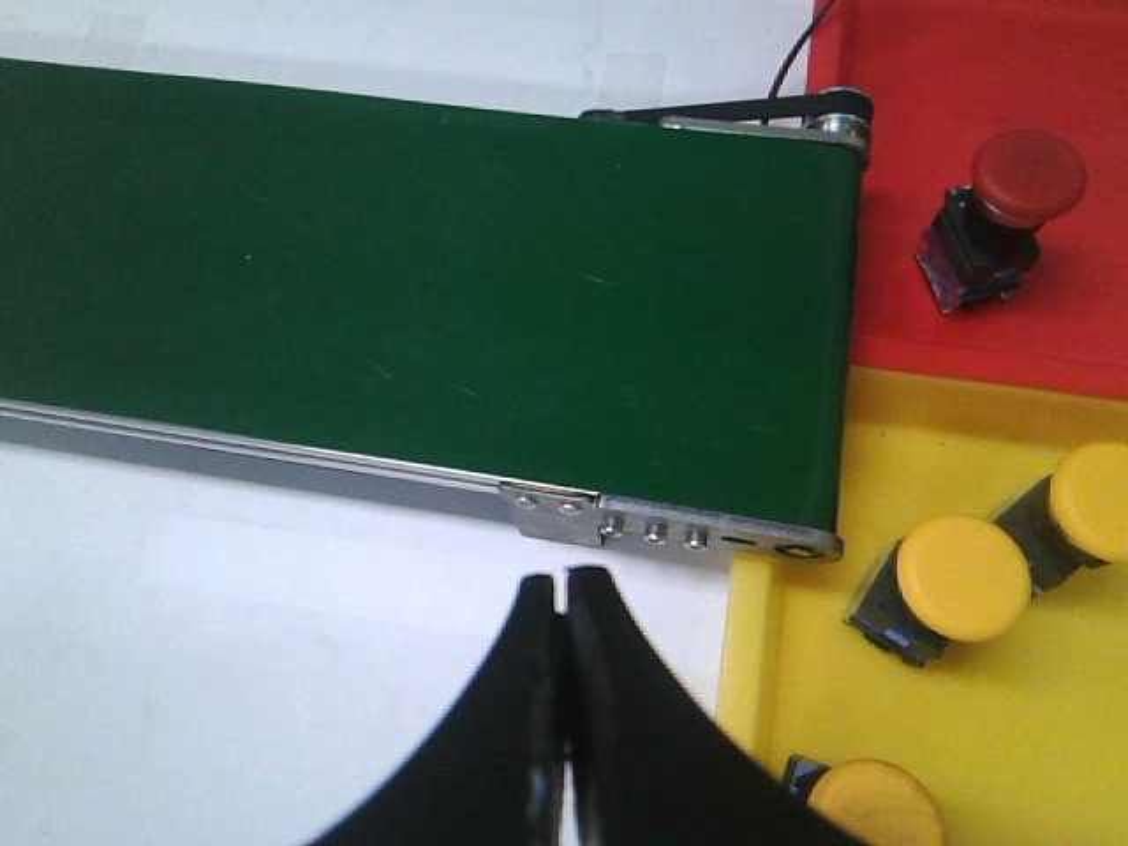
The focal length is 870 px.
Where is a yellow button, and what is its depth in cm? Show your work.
Position in the image: (961, 568)
Edge pixels: (920, 619), (1005, 534)
Size in pixels = √((1005 - 920)² + (619 - 534)²) = 120 px
True size ≈ 3.7 cm
Distance from the camera = focal length · true size / size in pixels = 870 · 3.7 / 120 = 26.8 cm
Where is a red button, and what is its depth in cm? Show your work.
Position in the image: (1028, 175)
Edge pixels: (980, 199), (1076, 151)
Size in pixels = √((1076 - 980)² + (199 - 151)²) = 107 px
True size ≈ 3.8 cm
Distance from the camera = focal length · true size / size in pixels = 870 · 3.8 / 107 = 30.9 cm
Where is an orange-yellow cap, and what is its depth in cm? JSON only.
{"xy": [868, 797], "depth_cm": 24.2}
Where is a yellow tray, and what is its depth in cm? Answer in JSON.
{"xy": [1012, 727], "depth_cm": 31.3}
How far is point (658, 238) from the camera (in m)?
0.32
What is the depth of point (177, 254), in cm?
33.2
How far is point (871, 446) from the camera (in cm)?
35.7
